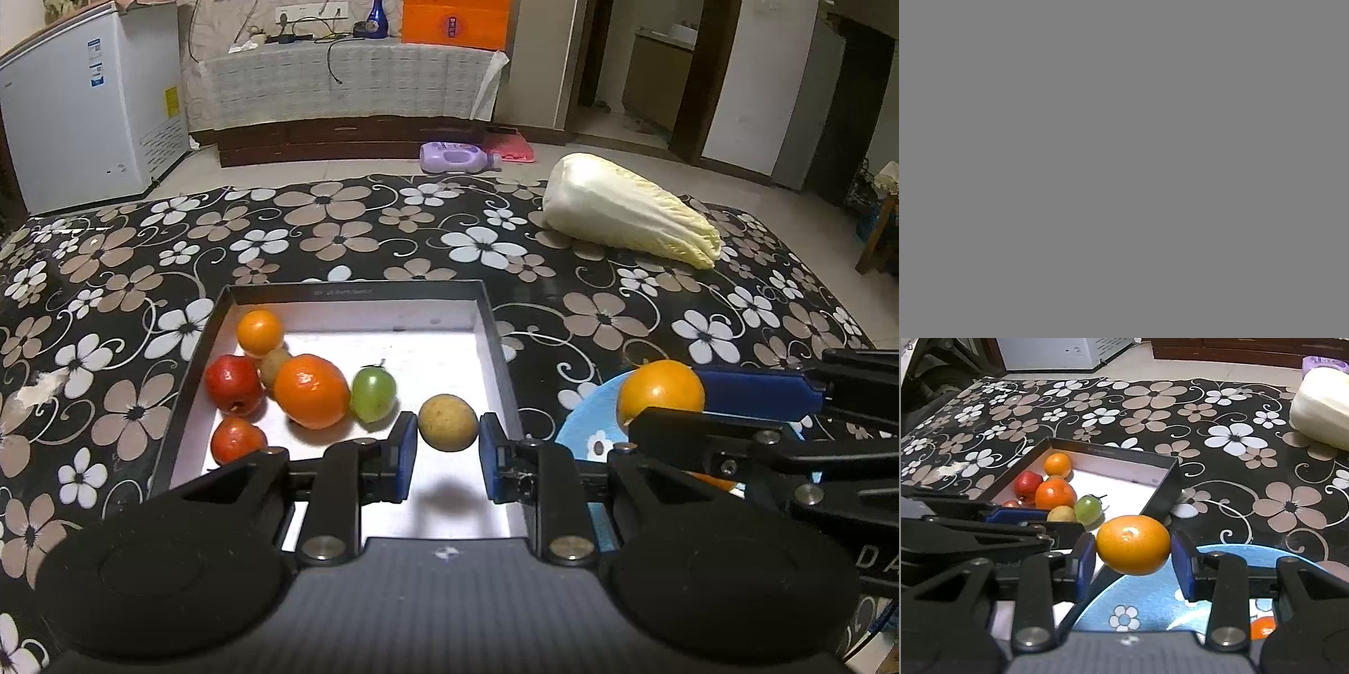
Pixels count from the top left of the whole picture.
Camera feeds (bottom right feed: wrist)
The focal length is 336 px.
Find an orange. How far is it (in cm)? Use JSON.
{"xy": [1132, 551], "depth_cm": 14.2}
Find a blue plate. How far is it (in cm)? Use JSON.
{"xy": [1153, 609], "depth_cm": 22.3}
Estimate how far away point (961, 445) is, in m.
0.522
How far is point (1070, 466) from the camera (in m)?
0.380
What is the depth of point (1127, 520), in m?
0.152
